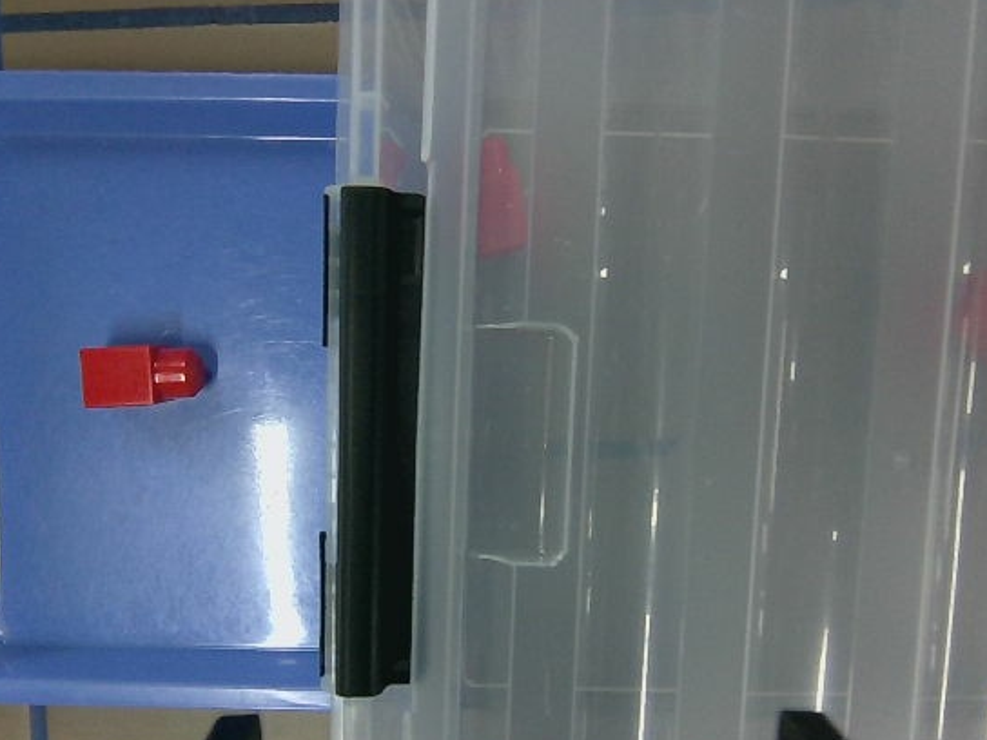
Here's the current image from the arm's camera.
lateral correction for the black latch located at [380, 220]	Left 4 cm.
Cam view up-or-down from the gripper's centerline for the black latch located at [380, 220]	Up.
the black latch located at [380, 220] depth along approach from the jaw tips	14 cm.
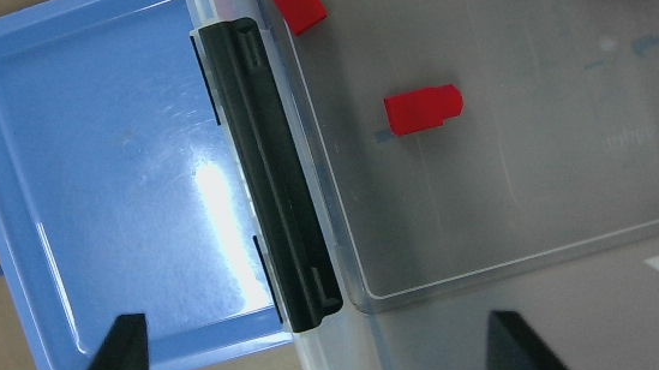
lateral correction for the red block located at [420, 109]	Right 10 cm.
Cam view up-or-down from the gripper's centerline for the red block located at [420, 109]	Up.
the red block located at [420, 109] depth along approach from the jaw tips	28 cm.
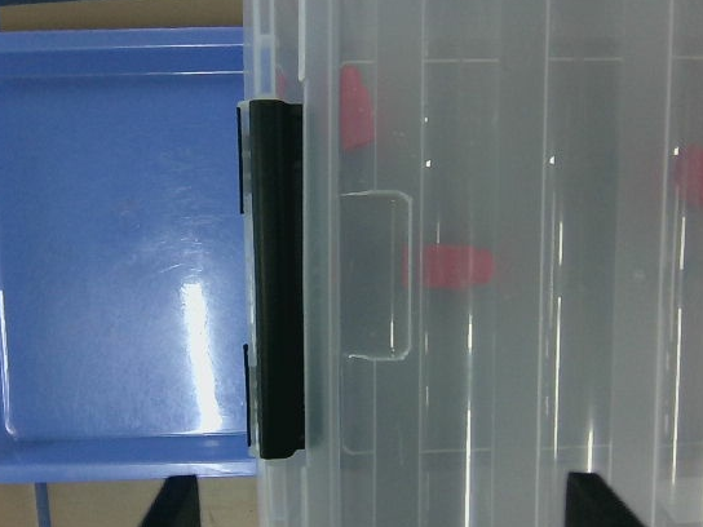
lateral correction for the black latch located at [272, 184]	Left 5 cm.
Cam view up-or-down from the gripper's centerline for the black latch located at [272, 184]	Up.
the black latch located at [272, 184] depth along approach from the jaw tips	14 cm.
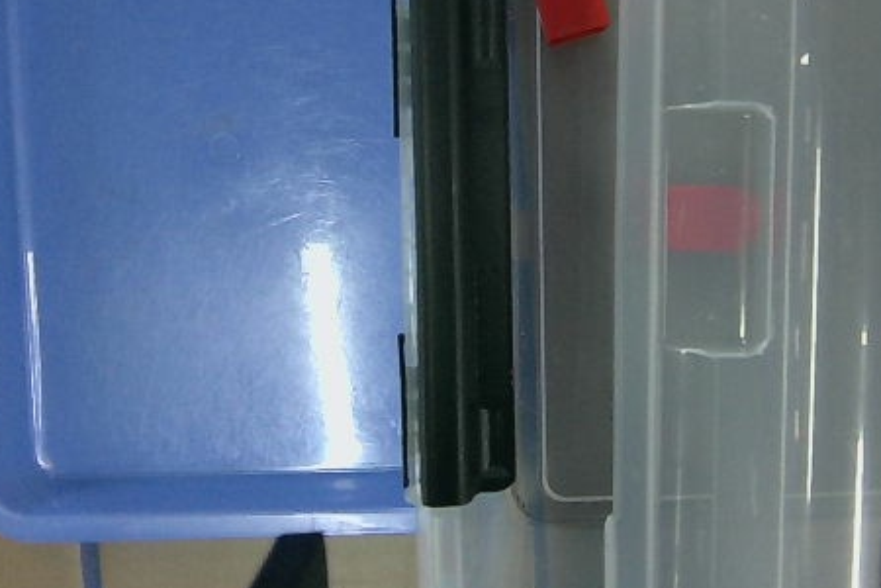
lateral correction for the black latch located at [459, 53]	Left 4 cm.
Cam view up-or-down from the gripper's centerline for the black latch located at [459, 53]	Up.
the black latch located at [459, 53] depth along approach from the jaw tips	15 cm.
